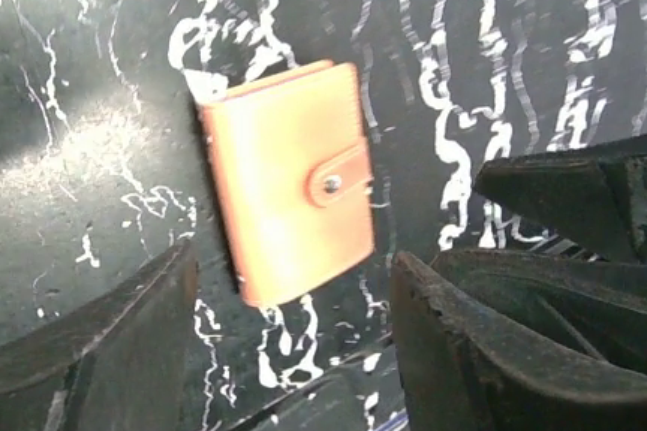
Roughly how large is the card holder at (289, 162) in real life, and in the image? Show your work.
Actual size ≈ 10.6 cm
Opposite edges: (274, 75), (319, 284)
Apparent size = √((319 - 274)² + (284 - 75)²) = 214 px
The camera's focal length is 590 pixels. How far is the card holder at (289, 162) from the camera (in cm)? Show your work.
Depth = focal length × actual size / apparent size = 590 × 10.6 / 214 = 29.2 cm
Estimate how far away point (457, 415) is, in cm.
8.7
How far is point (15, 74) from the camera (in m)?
0.214
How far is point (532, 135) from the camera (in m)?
0.397
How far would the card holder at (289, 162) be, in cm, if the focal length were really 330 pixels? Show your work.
Depth = focal length × actual size / apparent size = 330 × 10.6 / 214 = 16.3 cm
